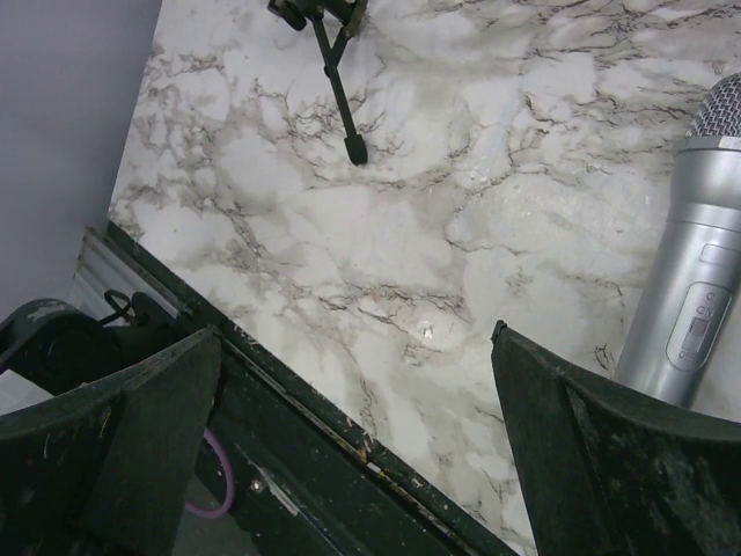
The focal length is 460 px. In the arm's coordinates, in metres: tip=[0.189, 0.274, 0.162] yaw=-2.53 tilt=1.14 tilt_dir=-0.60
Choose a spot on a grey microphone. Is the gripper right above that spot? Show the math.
Grey microphone: pixel (690, 290)
Going straight down, the gripper lands at: (518, 343)
Error right in the image ≈ 0.088 m
Error up in the image ≈ 0.020 m
Image right, in the arm's axes = (cos(yaw), sin(yaw)) = (cos(-2.53), sin(-2.53)) = (-0.819, -0.574)
Image up, in the arm's axes = (-sin(yaw), cos(yaw)) = (0.574, -0.819)
Move = error right * image right + error up * image up = 0.088 * (-0.819, -0.574) + 0.020 * (0.574, -0.819) = (-0.061, -0.067) m
Target = tip + move = (0.189, 0.274) + (-0.061, -0.067) = (0.128, 0.207) m
Distance to move = sqrt((-0.061)^2 + (-0.067)^2) = 0.091 m
Lined up (within 0.02 m)? 0.091 >= 0.02, so no
